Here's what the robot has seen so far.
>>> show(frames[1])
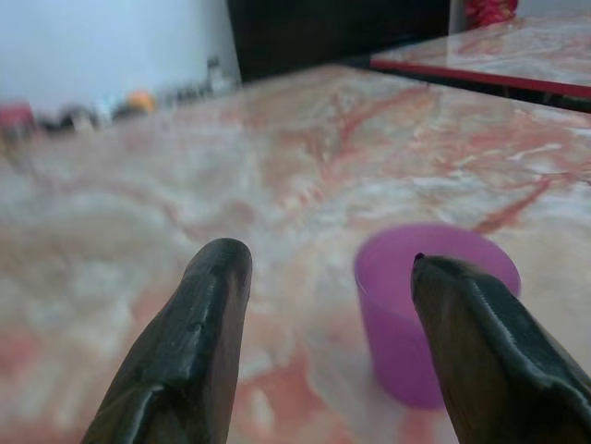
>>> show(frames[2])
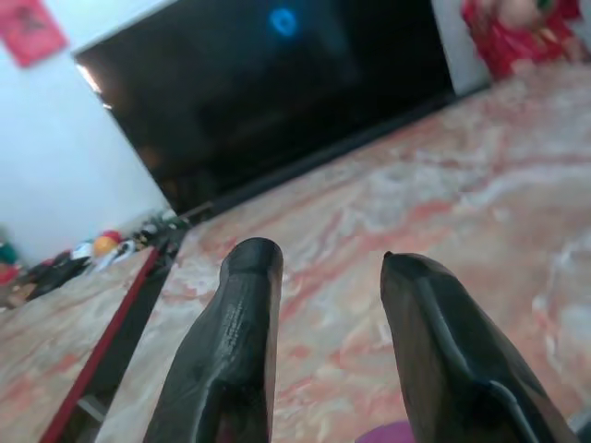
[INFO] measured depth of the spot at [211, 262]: 67.9 centimeters.
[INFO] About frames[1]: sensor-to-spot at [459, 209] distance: 36.4 centimeters.
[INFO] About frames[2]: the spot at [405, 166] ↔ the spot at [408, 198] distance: 12.3 centimeters.
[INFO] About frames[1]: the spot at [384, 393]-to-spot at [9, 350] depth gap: 6.9 centimeters.
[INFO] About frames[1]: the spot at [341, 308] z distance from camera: 27.8 centimeters.
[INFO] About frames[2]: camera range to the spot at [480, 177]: 51.2 centimeters.
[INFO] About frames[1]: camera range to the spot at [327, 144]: 54.7 centimeters.
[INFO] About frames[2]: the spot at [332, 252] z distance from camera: 52.3 centimeters.
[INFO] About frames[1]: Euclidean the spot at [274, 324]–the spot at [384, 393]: 9.1 centimeters.
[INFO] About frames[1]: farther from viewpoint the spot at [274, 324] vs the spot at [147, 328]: The spot at [274, 324].
